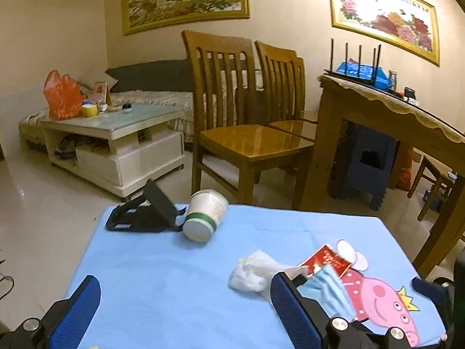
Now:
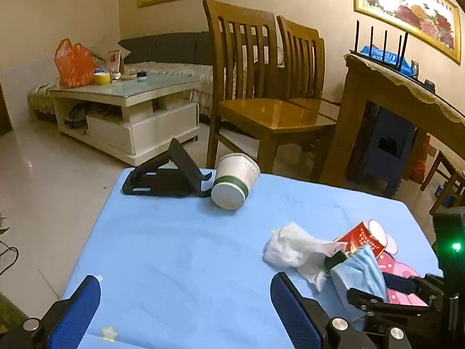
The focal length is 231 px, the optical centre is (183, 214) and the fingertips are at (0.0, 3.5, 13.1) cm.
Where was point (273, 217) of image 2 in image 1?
[241, 246]
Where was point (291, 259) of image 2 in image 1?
[253, 285]
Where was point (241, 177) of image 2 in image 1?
[209, 212]
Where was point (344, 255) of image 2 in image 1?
[305, 277]
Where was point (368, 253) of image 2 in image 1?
[329, 273]
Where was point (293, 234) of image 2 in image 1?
[257, 261]
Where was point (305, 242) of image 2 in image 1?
[268, 268]
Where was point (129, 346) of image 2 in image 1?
out of view
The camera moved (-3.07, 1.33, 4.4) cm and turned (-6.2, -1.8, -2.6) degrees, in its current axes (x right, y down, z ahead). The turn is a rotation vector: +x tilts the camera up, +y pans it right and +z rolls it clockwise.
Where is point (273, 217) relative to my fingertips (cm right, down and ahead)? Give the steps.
In image 1: (241, 246)
Lens distortion: too large to triangulate
Depth: about 34.0 cm
Right of the camera: about 13.9 cm
Down from the camera: about 0.4 cm
From the fingertips = (right, down, depth) - fingertips = (13.9, 0.4, 34.0) - (0.0, 3.5, 13.1) = (13.9, -3.1, 20.9) cm
Between the fingers? no
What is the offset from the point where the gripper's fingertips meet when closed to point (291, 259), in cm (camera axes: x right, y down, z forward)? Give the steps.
In image 1: (253, 285)
Lens distortion: too large to triangulate
Depth: about 26.5 cm
Right of the camera: about 13.5 cm
Down from the camera: about 5.7 cm
From the fingertips = (right, down, depth) - fingertips = (13.5, 5.7, 26.5) - (0.0, 3.5, 13.1) = (13.5, 2.2, 13.4) cm
Between the fingers? no
